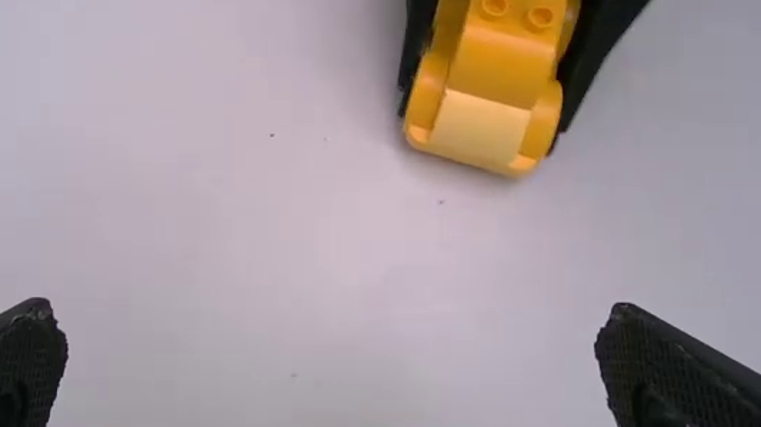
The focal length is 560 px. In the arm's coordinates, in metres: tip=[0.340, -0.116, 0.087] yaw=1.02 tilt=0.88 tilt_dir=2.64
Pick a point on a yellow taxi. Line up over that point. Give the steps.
Yellow taxi: at (507, 46)
Spot straight below the gripper: (349, 360)
Gap right in the image ~ 0.058 m
Gap up in the image ~ 0.098 m
Image right, in the arm's axes = (cos(yaw), sin(yaw)) = (cos(1.02), sin(1.02)) = (0.523, 0.852)
Image up, in the arm's axes = (-sin(yaw), cos(yaw)) = (-0.852, 0.523)
Move = gap right * image right + gap up * image up = 0.058 * (0.523, 0.852) + 0.098 * (-0.852, 0.523) = (-0.053, 0.101) m
Target = tip + move = (0.340, -0.116) + (-0.053, 0.101) = (0.287, -0.015) m
Distance to move = sqrt((-0.053)**2 + 0.101**2) = 0.114 m
Lined up before moving (within 0.02 m)? 0.114 >= 0.02, so no
